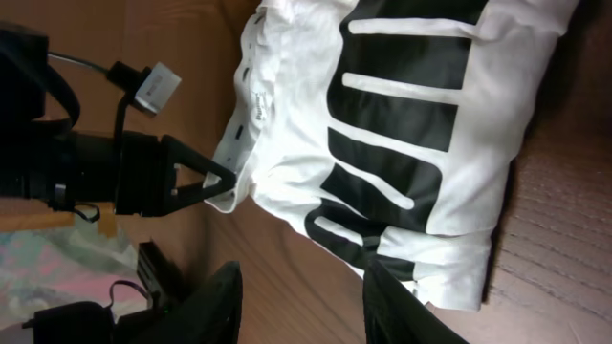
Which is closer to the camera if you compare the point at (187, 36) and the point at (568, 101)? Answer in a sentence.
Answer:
Between the point at (187, 36) and the point at (568, 101), the one closer to the camera is the point at (568, 101).
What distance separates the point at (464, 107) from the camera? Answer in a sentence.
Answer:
The depth of the point at (464, 107) is 13.1 cm.
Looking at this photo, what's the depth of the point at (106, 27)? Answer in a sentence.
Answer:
By my estimate, the point at (106, 27) is 74.4 cm from the camera.
